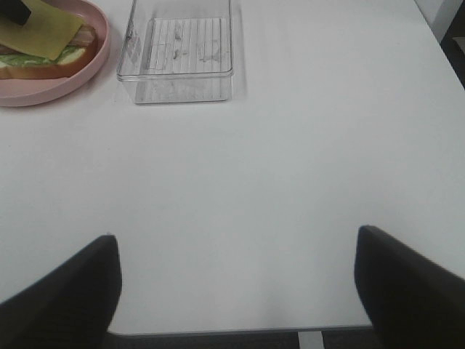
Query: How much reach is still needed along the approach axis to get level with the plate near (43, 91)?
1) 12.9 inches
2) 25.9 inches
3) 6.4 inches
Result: 1) 12.9 inches
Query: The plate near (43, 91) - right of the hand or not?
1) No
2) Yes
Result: 1) No
